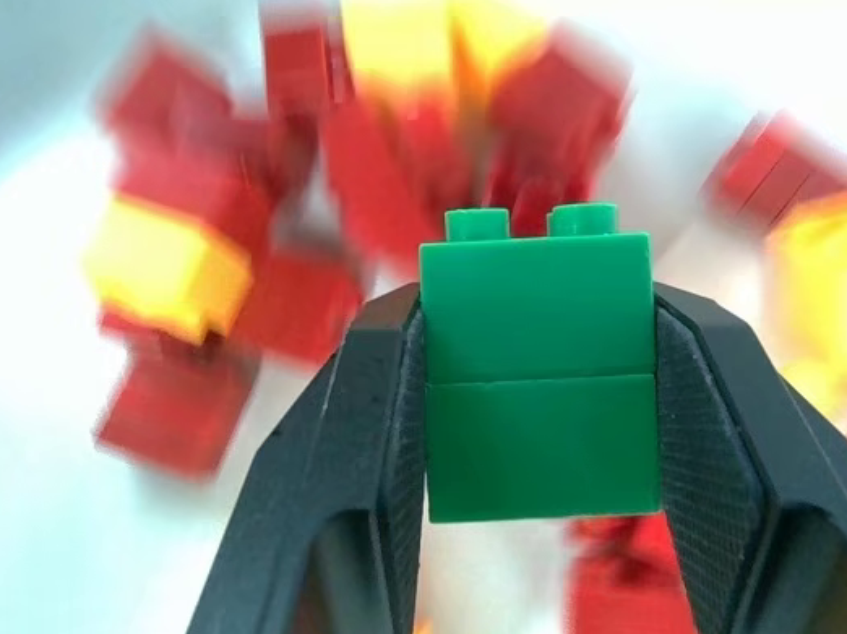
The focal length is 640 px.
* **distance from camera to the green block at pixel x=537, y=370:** 8.7 centimeters
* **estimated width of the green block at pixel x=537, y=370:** 1.9 centimeters
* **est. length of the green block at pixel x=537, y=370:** 3.1 centimeters
